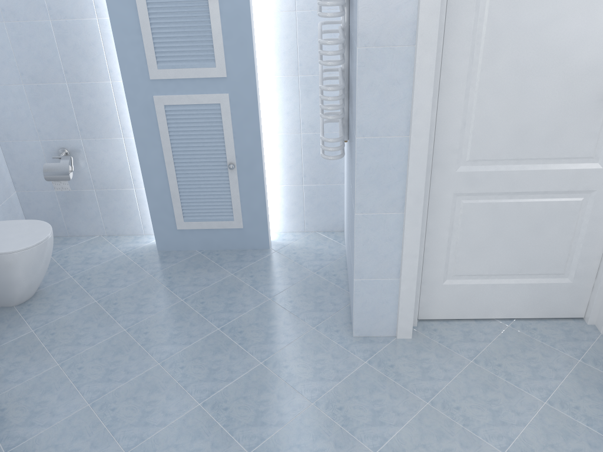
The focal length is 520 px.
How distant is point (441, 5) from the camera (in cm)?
182

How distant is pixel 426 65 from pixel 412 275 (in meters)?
0.90

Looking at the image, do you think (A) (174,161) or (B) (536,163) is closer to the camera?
(B) (536,163)

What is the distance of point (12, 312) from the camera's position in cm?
276

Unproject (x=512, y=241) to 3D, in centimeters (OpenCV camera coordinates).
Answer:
(95, 7, 234)

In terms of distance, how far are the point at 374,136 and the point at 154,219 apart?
1651mm

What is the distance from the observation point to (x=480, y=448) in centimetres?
194

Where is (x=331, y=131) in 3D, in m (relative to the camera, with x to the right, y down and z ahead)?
(0.17, -0.55, 3.04)

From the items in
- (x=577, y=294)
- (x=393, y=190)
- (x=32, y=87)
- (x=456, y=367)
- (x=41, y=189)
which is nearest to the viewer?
(x=393, y=190)

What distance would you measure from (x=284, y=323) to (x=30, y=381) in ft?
3.83

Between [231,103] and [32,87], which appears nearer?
[231,103]

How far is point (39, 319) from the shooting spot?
8.86 ft

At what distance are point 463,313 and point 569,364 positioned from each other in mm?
494

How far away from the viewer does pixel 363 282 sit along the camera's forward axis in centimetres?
234

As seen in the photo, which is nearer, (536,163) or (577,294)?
(536,163)

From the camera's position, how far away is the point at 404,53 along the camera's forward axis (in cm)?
184

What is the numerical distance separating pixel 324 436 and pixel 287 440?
14cm

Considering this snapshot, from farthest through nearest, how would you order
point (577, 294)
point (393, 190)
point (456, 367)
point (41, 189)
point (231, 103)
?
point (41, 189) → point (231, 103) → point (577, 294) → point (456, 367) → point (393, 190)

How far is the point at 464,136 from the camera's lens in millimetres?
2114

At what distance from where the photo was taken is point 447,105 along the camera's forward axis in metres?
2.04

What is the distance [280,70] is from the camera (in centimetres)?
287

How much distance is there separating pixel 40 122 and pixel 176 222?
3.21ft

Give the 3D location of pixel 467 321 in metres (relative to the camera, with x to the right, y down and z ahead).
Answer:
(0.81, 0.47, 2.56)
